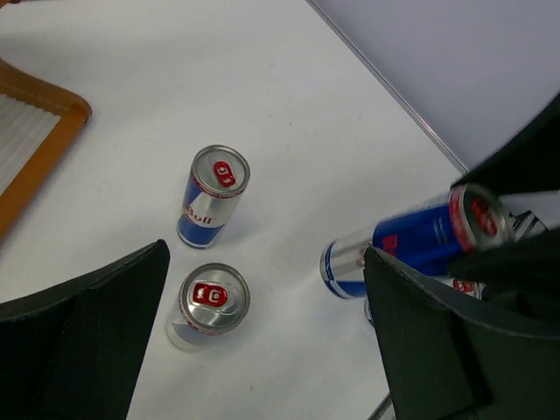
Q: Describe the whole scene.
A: Several drink cans are on or above a white tabletop, seen from above. Dark gripper parts reach in from the bottom and right, and part of a brown-framed object shows at the left. A gray area lies beyond the table's edge at the upper right.
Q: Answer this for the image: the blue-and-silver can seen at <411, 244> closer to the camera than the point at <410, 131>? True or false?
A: True.
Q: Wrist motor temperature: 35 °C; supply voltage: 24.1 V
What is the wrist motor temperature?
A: 35 °C
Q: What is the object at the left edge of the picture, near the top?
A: It is a light panel with an orange-brown wooden-looking frame, only partly in view.
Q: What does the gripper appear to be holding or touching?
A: A blue and silver Red Bull can
